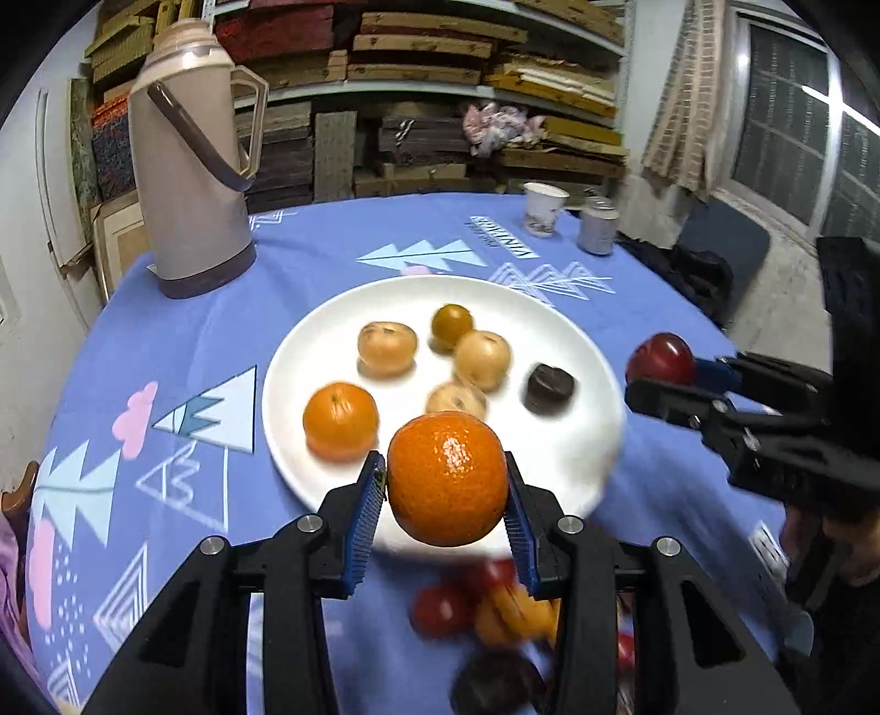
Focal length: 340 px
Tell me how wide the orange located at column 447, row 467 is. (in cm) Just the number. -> 3.6
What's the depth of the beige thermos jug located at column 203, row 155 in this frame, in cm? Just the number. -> 24.4
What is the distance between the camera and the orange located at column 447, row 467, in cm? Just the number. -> 8.9
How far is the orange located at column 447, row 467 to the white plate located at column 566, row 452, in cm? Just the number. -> 16.1
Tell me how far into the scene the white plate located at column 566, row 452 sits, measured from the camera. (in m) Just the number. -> 0.222
